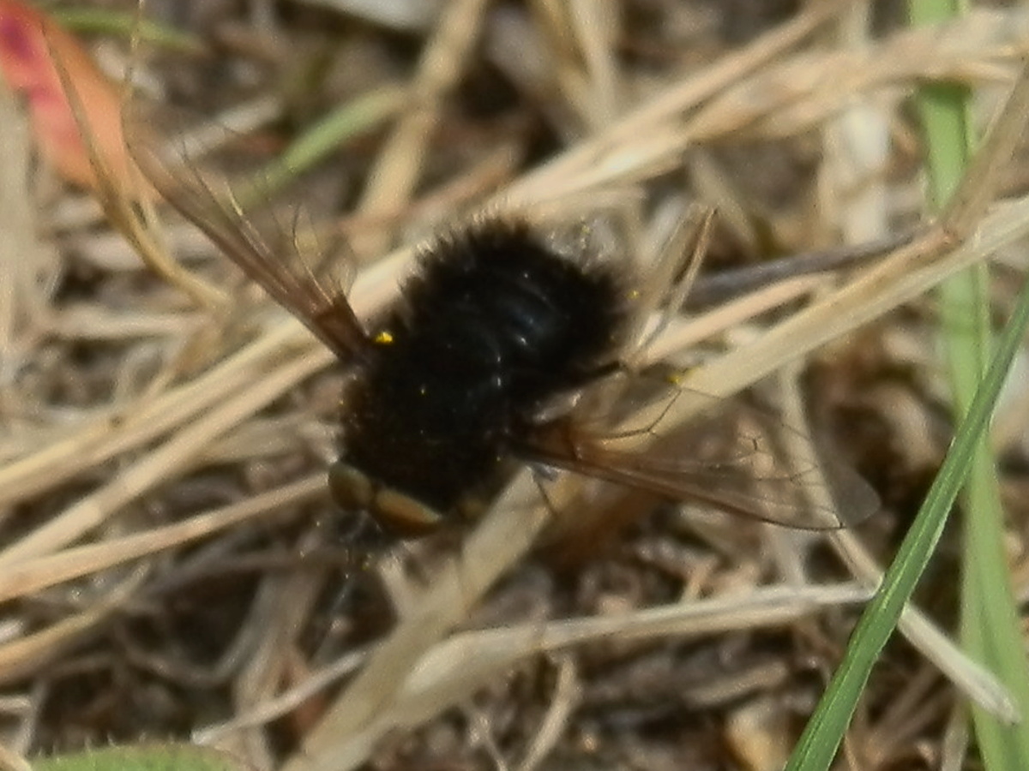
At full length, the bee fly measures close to 1.8 centimetres.
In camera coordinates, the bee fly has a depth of 4.8 centimetres.
